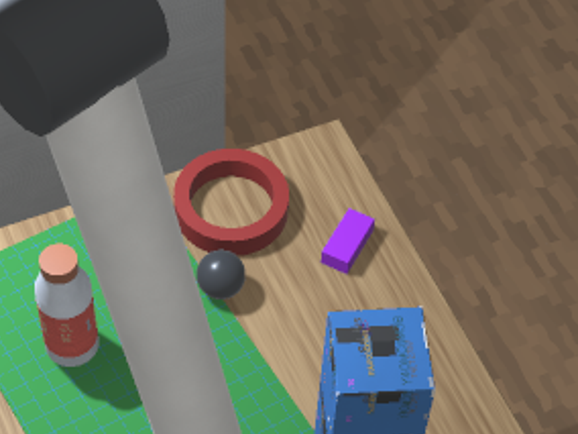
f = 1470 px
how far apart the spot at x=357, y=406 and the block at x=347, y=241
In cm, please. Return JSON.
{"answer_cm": 32}
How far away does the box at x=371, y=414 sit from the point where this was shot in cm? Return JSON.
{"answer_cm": 101}
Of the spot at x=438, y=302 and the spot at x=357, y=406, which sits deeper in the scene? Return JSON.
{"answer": "spot at x=438, y=302"}
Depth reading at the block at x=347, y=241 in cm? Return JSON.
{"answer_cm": 130}
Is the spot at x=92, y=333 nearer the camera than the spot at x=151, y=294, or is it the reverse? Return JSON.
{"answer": "spot at x=151, y=294"}
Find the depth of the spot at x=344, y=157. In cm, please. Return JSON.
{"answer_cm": 138}
